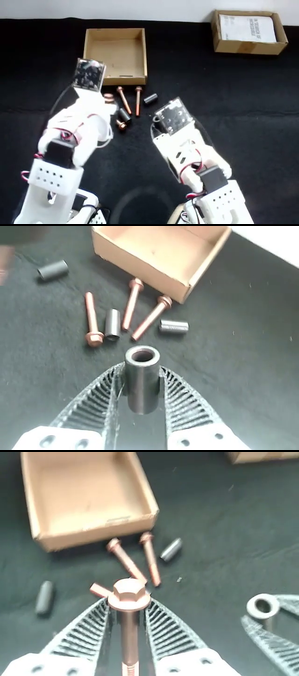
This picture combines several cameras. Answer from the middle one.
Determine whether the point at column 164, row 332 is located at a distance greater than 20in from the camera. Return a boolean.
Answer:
False
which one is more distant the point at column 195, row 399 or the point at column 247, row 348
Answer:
The point at column 247, row 348
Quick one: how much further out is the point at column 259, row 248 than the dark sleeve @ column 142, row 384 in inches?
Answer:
About 12.0in
